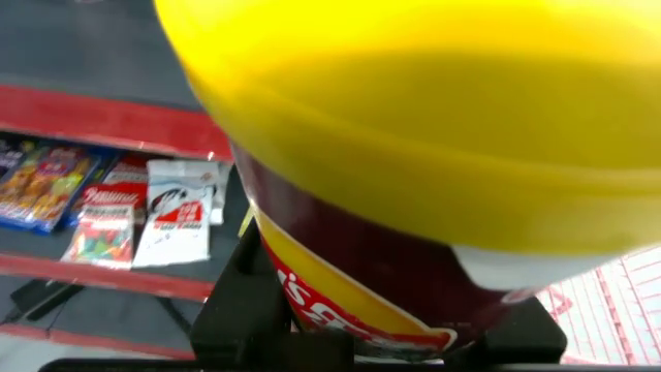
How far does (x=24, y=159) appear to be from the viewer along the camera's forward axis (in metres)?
0.714

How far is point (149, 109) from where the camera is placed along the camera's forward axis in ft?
0.974

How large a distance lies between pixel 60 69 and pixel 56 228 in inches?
18.53

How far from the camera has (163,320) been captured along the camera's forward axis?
3.105 ft

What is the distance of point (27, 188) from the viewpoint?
2.206ft

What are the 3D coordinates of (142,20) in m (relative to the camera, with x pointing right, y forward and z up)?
(-0.213, 0.387, 0.188)

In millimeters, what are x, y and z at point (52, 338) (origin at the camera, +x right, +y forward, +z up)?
(-764, 939, -425)

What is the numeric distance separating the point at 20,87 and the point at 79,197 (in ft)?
1.508

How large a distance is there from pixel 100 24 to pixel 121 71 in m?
0.106

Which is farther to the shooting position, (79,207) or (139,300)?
(139,300)

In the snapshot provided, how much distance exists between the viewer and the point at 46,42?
13.58 inches

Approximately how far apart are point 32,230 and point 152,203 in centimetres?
22.6

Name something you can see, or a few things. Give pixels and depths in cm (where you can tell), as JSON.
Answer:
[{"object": "yellow-lidded chip can", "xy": [414, 134]}, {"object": "shelf lip", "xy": [103, 114], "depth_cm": 30.1}]

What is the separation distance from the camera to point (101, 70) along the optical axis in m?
0.321

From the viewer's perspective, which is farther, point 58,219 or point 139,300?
point 139,300

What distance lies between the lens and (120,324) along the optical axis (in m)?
0.935

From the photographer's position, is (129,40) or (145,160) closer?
(129,40)

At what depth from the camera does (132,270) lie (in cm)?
62.9
